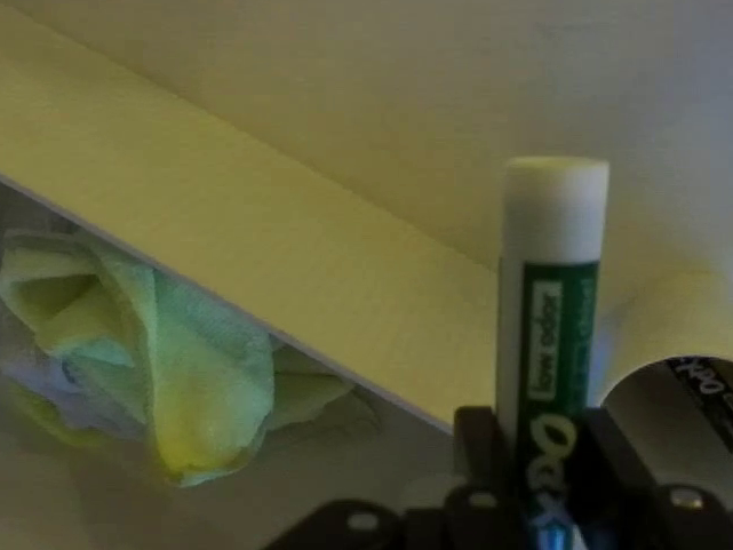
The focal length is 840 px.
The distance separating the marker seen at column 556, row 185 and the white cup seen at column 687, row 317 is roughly 23 cm.
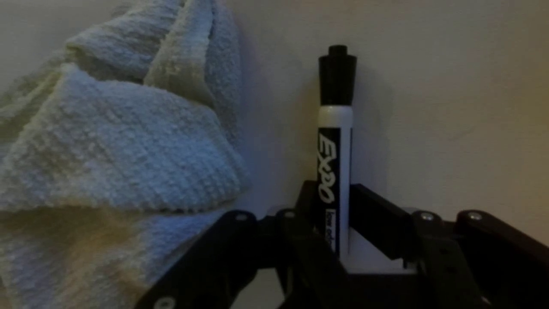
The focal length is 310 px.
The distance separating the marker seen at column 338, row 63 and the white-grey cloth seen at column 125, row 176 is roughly 10 cm.
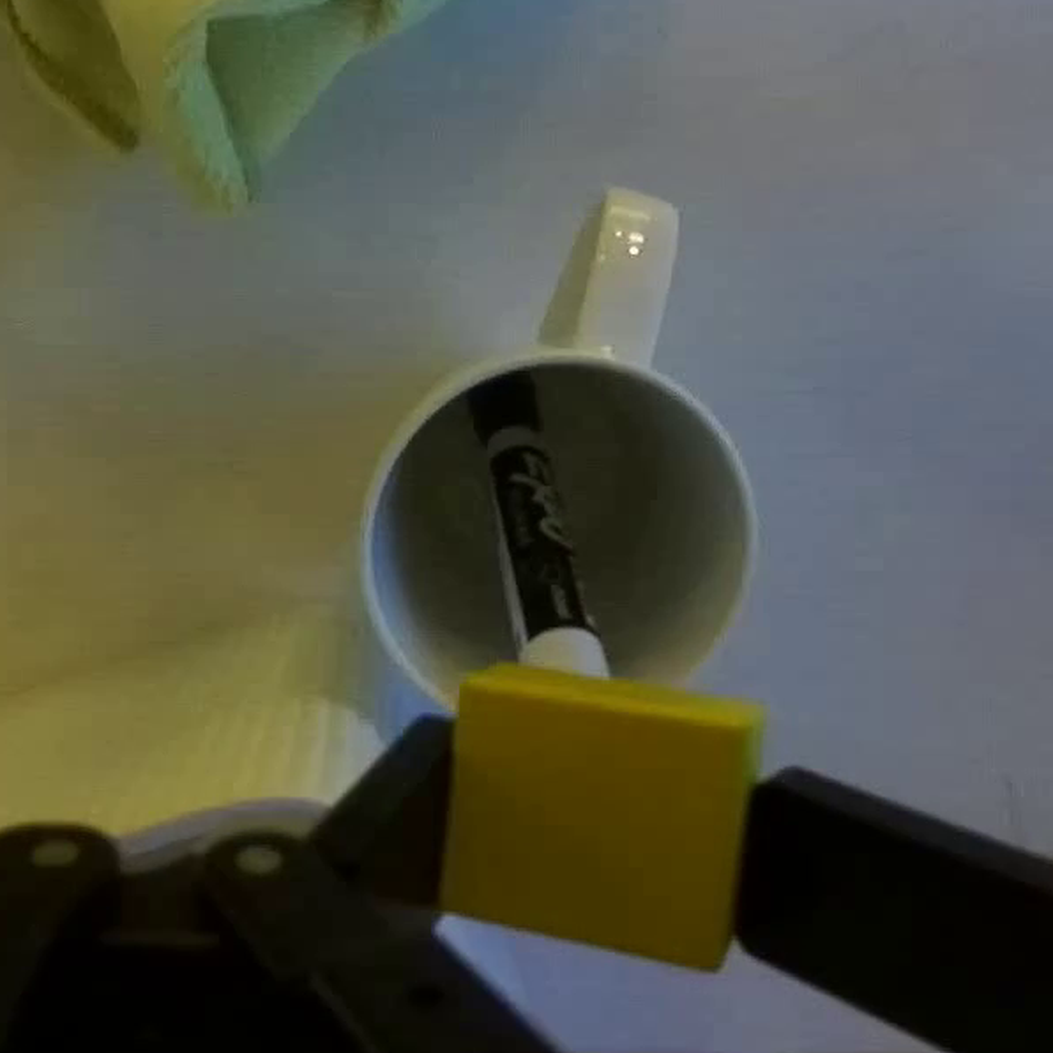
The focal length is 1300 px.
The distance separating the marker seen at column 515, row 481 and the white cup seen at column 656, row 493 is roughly 4 cm.
